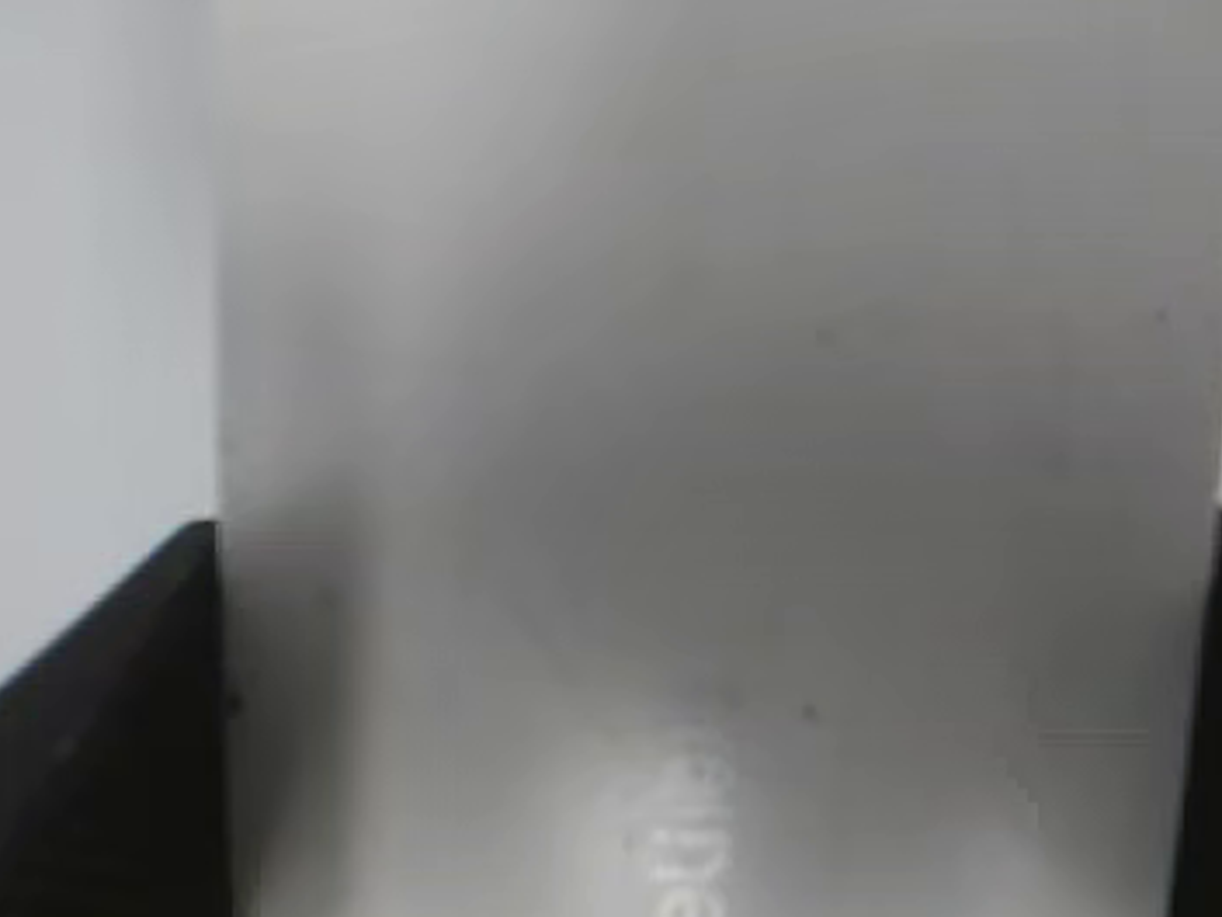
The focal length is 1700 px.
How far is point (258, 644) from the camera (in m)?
0.104
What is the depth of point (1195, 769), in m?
0.105
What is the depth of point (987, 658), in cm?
10.4
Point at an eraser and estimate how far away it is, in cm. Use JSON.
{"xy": [723, 366], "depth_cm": 10.1}
